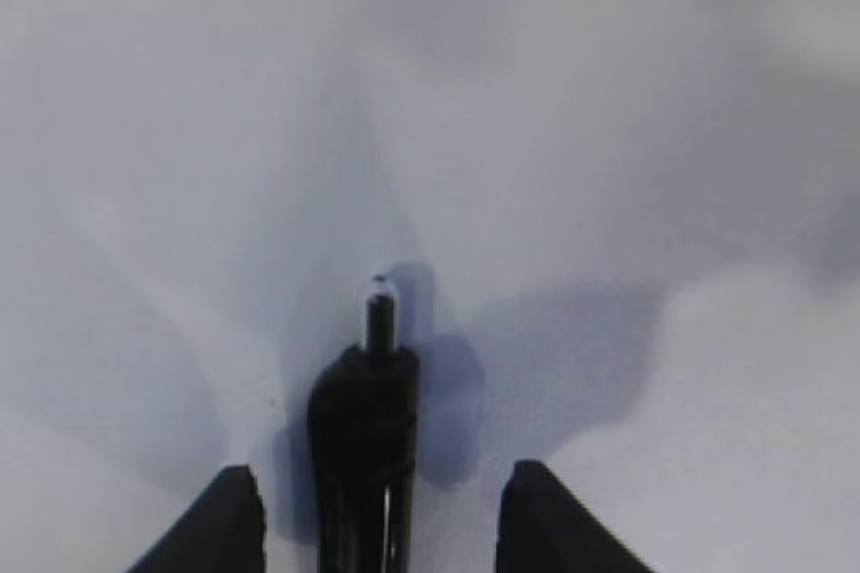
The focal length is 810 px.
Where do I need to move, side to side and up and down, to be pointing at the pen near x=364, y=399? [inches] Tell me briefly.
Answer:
Roughly 0.1 inches left and 0.6 inches up.
